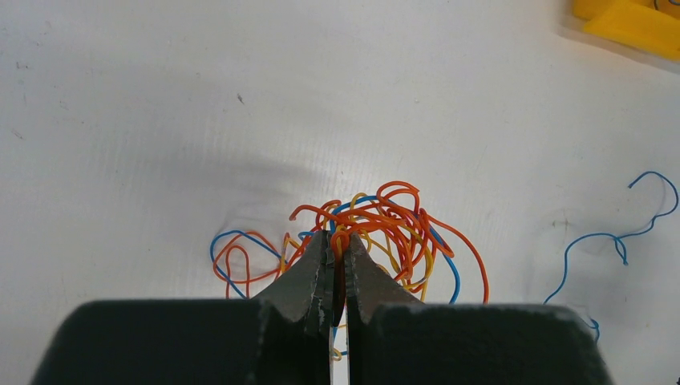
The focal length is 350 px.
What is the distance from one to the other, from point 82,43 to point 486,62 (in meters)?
0.293

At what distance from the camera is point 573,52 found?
324 millimetres

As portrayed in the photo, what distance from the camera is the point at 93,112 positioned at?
220mm

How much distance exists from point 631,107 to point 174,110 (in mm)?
419

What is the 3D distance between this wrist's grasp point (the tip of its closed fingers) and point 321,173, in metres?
0.123

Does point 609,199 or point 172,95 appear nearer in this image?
point 172,95

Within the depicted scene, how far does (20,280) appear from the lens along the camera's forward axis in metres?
0.219

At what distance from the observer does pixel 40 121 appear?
0.213 metres

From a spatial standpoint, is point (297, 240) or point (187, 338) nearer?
point (187, 338)

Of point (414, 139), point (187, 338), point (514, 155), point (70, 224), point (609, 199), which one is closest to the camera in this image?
point (187, 338)

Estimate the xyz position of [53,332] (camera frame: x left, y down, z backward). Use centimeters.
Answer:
(18.8, 9.1, -22.8)

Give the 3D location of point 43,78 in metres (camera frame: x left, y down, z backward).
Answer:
(0.179, -0.069, -0.212)

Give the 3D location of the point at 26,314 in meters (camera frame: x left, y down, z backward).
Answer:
(0.200, 0.077, -0.222)

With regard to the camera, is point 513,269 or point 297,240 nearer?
point 297,240

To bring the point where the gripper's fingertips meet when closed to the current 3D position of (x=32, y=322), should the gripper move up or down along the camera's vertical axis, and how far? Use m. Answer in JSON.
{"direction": "down", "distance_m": 0.064}

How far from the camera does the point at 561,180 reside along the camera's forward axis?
0.335m

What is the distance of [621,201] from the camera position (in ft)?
1.181

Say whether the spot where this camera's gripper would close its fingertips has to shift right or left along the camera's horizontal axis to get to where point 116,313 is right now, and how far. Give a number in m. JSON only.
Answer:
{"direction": "left", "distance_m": 0.021}

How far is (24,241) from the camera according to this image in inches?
8.54

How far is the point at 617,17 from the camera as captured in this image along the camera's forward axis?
280 mm

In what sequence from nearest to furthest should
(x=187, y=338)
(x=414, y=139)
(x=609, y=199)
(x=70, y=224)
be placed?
(x=187, y=338) → (x=70, y=224) → (x=414, y=139) → (x=609, y=199)

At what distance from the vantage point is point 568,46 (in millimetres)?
322

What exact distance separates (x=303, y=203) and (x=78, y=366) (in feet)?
0.767

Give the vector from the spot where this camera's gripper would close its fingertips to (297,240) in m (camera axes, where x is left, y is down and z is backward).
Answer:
(0.032, 0.017, -0.118)

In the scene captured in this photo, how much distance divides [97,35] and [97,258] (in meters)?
0.140

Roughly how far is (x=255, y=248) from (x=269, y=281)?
0.092 ft

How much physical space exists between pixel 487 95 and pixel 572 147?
10.9 cm
